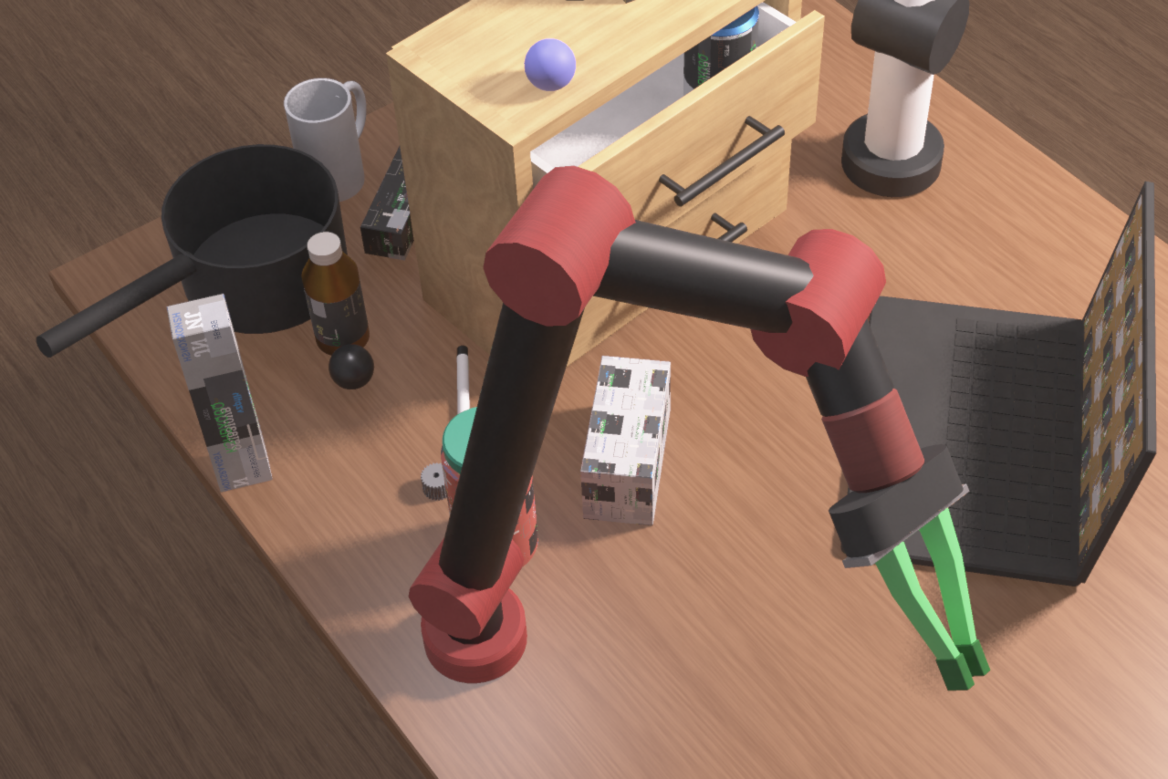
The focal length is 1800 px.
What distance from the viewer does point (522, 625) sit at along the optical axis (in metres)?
1.49

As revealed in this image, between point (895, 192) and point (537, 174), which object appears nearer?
point (537, 174)

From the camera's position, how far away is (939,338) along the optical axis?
1700 mm

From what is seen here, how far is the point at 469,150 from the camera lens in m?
1.52

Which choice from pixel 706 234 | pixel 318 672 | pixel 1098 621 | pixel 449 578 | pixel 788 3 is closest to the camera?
pixel 449 578

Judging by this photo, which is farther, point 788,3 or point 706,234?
point 706,234

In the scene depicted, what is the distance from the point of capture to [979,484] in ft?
5.21

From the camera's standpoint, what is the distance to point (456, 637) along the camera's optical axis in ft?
4.74

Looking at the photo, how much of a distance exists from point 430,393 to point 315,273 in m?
0.16

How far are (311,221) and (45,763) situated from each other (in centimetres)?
108.3

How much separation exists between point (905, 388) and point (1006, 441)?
0.346ft

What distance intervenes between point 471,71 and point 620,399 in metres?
0.31

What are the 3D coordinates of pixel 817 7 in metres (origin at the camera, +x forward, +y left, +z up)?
(2.040, -0.264, 0.433)

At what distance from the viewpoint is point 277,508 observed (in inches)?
63.50

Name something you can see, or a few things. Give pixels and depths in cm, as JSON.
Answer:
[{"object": "laptop", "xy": [1035, 413], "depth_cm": 163.7}, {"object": "ball", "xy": [351, 367], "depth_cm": 166.8}]

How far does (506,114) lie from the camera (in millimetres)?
1479

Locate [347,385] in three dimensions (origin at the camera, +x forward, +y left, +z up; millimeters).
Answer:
(1677, 221, 4)

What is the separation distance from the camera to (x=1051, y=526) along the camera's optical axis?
1558mm
